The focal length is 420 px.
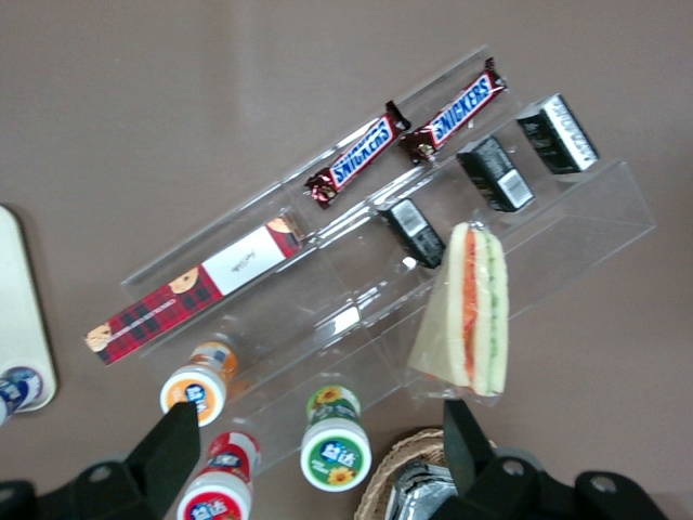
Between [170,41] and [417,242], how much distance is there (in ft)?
1.227

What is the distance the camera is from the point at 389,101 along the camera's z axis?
45.9 cm

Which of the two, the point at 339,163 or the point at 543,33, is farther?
the point at 543,33

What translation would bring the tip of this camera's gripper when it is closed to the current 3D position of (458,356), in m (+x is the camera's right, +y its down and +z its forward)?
(0.087, 0.016, 0.145)

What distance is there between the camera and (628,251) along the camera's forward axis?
1.812ft

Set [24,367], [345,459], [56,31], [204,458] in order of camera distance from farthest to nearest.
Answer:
[24,367] > [56,31] > [204,458] > [345,459]

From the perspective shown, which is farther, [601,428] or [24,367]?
[601,428]

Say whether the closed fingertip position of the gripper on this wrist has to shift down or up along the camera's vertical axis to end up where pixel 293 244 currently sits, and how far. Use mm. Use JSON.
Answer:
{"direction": "up", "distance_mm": 70}

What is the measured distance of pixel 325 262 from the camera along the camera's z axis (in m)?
0.532

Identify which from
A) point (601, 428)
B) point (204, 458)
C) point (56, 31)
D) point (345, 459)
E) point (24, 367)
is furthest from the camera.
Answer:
point (601, 428)

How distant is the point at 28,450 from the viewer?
1.797ft

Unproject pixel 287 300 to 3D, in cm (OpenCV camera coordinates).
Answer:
(-8.2, 5.1, 53.6)

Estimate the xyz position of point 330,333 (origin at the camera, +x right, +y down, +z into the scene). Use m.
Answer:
(-0.027, 0.094, 0.543)

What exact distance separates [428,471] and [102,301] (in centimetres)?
45.7

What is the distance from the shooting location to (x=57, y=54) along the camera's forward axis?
1.568 feet

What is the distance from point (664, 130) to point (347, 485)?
568 millimetres

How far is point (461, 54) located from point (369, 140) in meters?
0.167

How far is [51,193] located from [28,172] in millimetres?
34

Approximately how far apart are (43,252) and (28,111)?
16.8cm

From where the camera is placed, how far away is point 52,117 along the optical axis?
0.488 meters

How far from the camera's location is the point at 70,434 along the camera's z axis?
54.8 centimetres

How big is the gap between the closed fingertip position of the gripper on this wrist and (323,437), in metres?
0.183

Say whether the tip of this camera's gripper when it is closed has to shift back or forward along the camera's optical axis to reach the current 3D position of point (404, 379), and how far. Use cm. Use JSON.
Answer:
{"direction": "forward", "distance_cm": 24.9}

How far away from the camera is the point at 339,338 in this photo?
398mm

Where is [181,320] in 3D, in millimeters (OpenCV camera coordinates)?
(-173, 60, 423)

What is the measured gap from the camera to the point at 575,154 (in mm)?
385

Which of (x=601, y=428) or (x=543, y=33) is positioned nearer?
(x=543, y=33)
